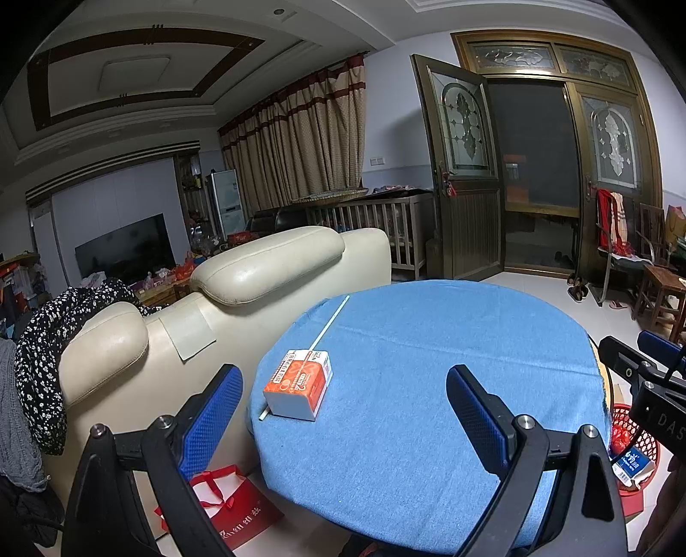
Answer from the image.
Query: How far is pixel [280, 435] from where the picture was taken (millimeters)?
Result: 398 millimeters
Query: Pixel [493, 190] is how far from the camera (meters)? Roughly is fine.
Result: 1.95 meters
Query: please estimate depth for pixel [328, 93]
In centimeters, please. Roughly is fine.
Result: 241 centimeters
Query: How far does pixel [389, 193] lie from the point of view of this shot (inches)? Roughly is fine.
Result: 82 inches
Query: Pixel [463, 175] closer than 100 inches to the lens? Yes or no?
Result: yes
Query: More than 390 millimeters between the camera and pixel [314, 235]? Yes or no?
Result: yes
